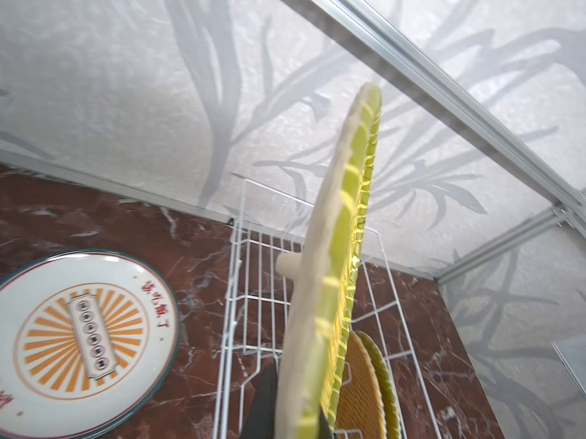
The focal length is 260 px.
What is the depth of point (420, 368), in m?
0.608
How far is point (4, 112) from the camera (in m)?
0.371
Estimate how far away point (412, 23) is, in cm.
34.4
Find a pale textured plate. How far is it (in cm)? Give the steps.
Position in the image: (64, 346)
Endpoints: (22, 269), (106, 430)
Apparent size = √((106 − 22)² + (430 − 269)²) = 182 px
Actual size ≈ 19.2 cm
Depth = focal length × actual size ÷ apparent size = 260 × 19.2 ÷ 182 = 27.4 cm
